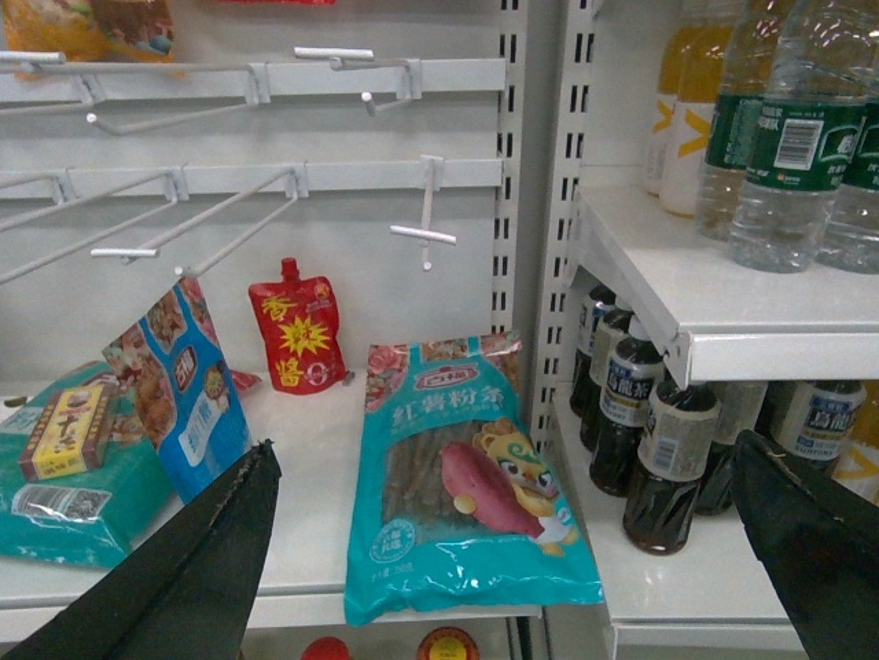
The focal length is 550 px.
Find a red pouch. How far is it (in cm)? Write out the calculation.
Location: (297, 312)
Opposite edges: (262, 335), (338, 315)
Size in pixels = √((338 - 262)² + (335 - 315)²) = 79 px
True size ≈ 9.3 cm
Distance from the camera = focal length × true size / size in pixels = 550 × 9.3 / 79 = 64.7 cm
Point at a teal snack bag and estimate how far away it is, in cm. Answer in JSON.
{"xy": [84, 519], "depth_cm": 45.2}
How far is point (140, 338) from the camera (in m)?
0.393
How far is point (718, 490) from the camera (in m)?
0.571
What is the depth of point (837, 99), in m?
0.351
